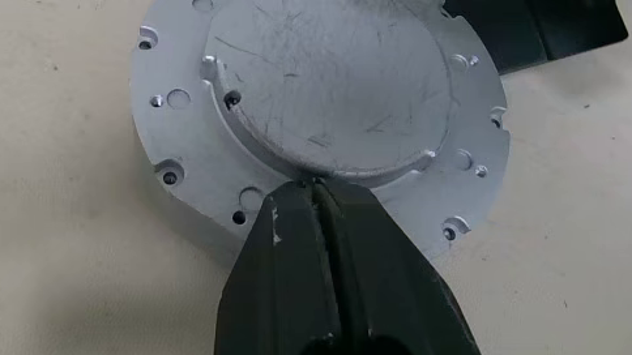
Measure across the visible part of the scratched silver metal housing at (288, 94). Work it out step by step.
Real span ~ 8.7 cm
Endpoints: (130, 90), (504, 100)
Span in the image = sqrt((504 - 130)**2 + (100 - 90)**2) = 374 px
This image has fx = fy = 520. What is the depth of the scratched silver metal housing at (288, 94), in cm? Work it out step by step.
Depth = focal length * real span / span in the image = 520 * 8.7 / 374 = 12.1 cm
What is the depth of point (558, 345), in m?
0.139
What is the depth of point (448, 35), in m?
0.128
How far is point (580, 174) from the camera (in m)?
0.163
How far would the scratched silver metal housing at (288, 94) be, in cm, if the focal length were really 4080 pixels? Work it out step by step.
Depth = focal length * real span / span in the image = 4080 * 8.7 / 374 = 94.9 cm
